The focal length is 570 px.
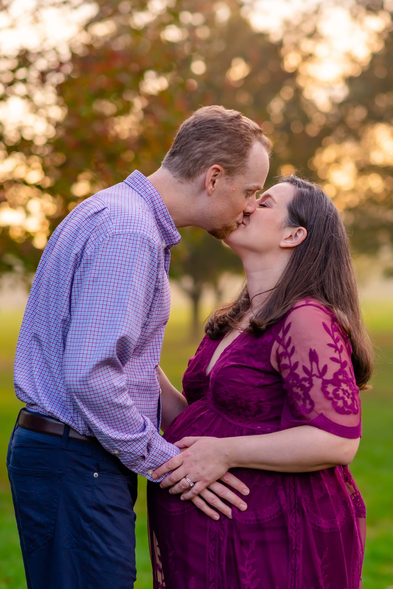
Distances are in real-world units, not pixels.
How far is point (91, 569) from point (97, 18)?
6308mm

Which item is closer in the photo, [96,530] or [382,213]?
[96,530]

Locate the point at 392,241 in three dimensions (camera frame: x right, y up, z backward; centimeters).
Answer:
(624, 169, -1820)

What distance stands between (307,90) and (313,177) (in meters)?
2.99

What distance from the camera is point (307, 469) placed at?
2.30 meters

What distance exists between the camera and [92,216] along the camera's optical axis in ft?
7.30

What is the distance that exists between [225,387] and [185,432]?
34 centimetres

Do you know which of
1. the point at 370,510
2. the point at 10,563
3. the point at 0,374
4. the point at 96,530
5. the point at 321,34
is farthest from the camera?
the point at 0,374

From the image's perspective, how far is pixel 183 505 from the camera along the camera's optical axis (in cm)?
245

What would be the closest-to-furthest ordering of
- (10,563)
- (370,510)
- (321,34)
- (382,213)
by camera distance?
1. (10,563)
2. (370,510)
3. (321,34)
4. (382,213)

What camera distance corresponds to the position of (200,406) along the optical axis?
2.71 meters

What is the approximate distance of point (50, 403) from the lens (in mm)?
2266

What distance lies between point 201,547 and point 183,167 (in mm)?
1610

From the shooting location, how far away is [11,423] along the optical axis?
1134cm

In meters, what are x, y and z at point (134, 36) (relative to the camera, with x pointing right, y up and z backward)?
(-0.72, 2.99, -6.63)

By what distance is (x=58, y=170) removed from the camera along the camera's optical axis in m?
6.57

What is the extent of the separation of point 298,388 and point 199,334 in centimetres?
2589

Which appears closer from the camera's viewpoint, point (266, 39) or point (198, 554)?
point (198, 554)

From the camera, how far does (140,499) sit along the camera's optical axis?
7.18 metres

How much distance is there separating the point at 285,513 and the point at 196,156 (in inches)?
60.7

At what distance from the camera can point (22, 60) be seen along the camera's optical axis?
19.4 feet

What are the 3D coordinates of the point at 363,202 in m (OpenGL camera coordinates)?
(5.02, 2.76, -17.25)

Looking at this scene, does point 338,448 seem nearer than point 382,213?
Yes
